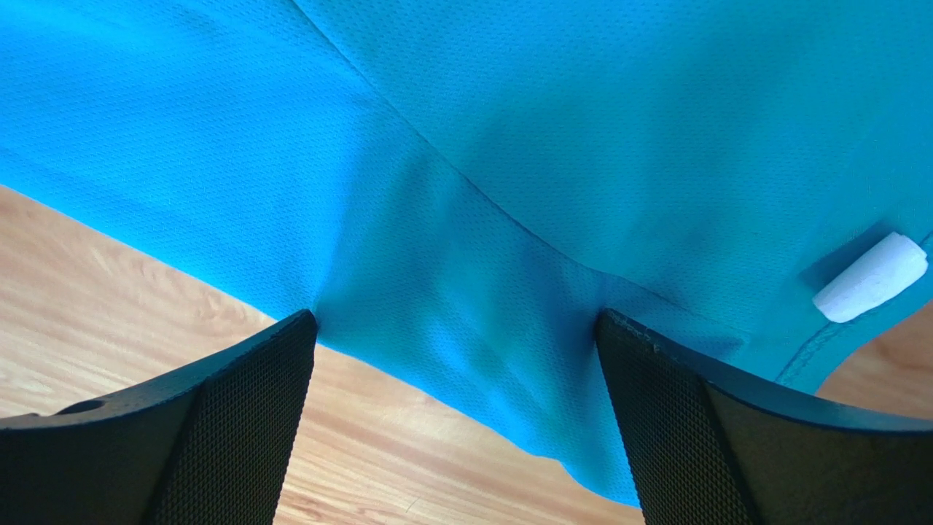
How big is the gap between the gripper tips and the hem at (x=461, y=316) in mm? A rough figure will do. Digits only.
2

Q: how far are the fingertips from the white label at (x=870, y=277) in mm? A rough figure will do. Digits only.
115

